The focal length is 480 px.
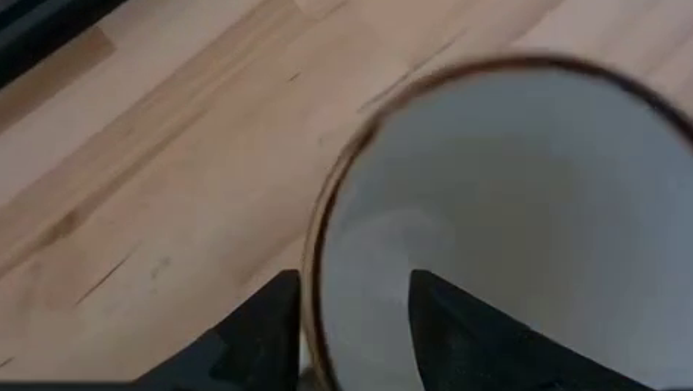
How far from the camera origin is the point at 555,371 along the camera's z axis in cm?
6.4

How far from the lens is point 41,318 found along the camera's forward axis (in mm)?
177

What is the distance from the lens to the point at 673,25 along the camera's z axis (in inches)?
9.96

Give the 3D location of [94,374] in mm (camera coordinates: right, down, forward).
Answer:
(-98, 70, 177)

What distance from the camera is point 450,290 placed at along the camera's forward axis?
0.094 meters

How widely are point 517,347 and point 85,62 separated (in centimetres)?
20.5

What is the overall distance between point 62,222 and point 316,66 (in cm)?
12.7

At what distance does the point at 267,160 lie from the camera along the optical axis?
20.4 centimetres

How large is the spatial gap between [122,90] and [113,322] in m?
0.097

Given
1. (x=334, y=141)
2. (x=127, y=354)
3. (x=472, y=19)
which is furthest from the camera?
(x=472, y=19)

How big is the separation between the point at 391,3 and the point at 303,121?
73 mm

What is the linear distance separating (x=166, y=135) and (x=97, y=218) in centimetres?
4.4

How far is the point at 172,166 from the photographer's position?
197 mm

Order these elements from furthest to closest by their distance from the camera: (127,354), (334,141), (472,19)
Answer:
(472,19), (334,141), (127,354)

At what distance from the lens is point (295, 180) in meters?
0.205

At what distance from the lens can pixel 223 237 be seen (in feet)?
0.640

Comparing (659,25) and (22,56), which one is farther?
(659,25)

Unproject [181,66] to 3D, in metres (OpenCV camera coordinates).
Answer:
(-0.073, -0.056, 0.206)

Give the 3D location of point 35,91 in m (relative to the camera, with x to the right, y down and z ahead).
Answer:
(-0.131, -0.044, 0.193)

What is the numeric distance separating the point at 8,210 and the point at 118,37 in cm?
8.6

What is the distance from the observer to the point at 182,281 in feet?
0.620

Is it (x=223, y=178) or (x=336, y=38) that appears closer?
(x=223, y=178)

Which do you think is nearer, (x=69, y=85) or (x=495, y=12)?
(x=69, y=85)
